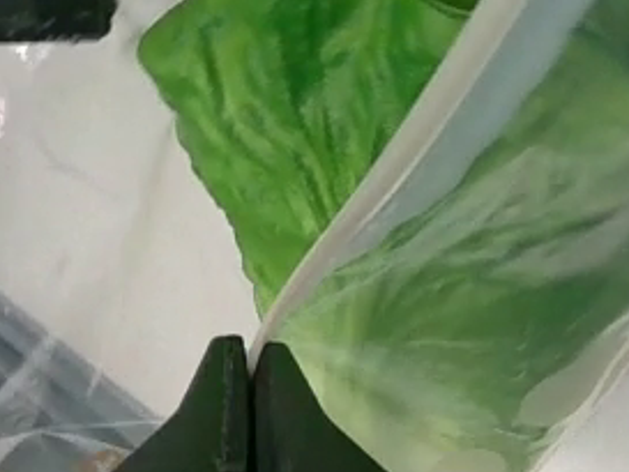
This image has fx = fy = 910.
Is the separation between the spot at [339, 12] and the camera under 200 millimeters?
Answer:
Yep.
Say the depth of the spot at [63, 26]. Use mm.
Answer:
It's roughly 163 millimeters from the lens.
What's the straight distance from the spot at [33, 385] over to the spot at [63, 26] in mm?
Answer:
About 436 millimeters, straight-line.
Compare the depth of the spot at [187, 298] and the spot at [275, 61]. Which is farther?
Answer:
That's the spot at [187, 298].
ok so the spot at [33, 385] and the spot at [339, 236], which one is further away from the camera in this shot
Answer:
My answer is the spot at [33, 385].
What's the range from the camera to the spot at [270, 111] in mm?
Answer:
161 millimeters, roughly.
